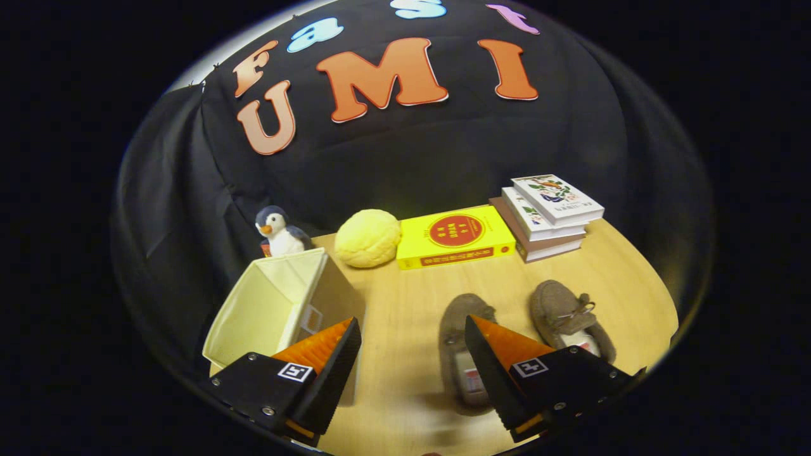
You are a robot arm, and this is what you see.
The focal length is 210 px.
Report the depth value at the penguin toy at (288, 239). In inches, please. 21in.
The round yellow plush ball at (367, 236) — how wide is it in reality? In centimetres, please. 15cm.
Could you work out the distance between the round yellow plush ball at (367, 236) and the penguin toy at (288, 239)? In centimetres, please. 28cm.
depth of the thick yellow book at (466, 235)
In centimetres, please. 47cm.
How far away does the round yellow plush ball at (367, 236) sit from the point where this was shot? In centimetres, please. 44cm.
